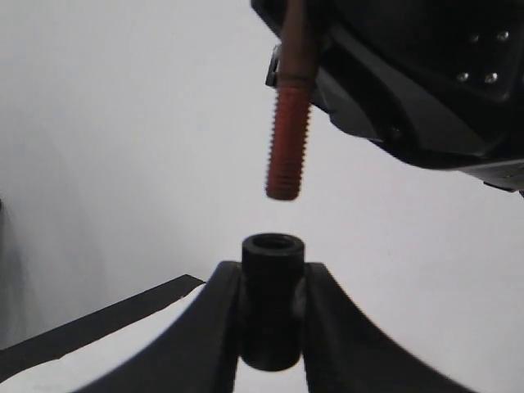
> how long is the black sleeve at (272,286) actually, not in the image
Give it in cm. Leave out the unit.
3.5
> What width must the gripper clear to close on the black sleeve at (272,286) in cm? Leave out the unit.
1.3
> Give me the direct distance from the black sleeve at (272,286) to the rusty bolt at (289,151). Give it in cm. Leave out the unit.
3.8
